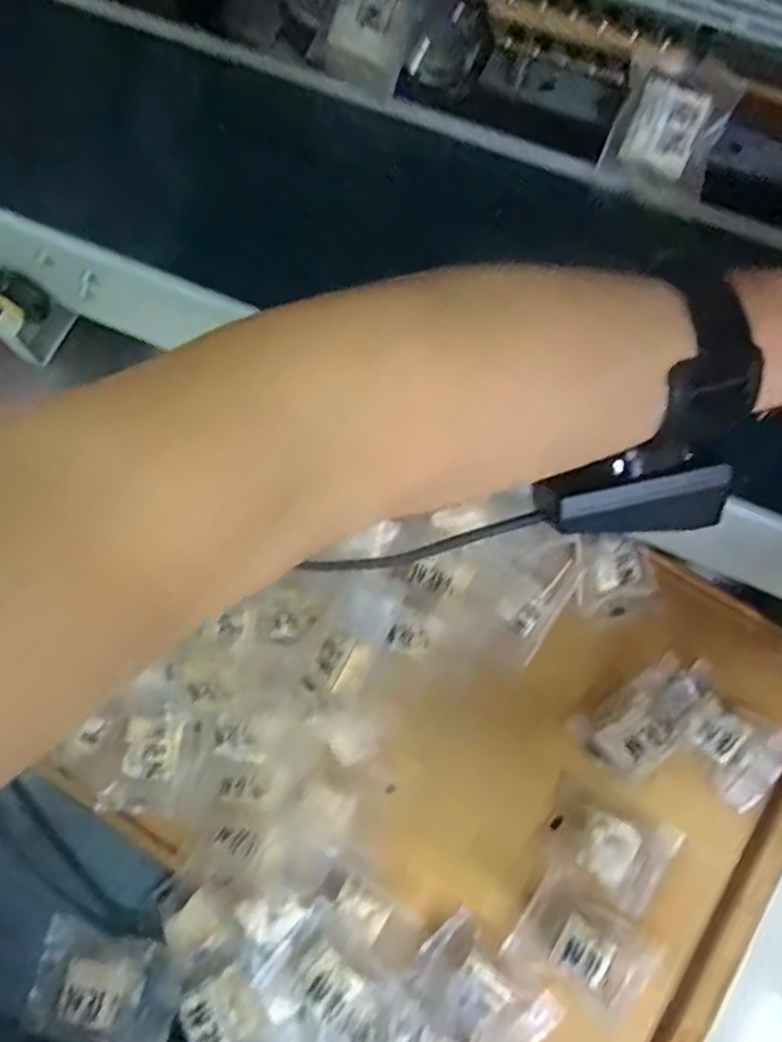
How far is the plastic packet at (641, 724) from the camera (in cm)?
40.5
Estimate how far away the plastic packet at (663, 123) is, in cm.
32.6
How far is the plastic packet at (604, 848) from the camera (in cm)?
38.9
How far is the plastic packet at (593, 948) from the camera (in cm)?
37.6
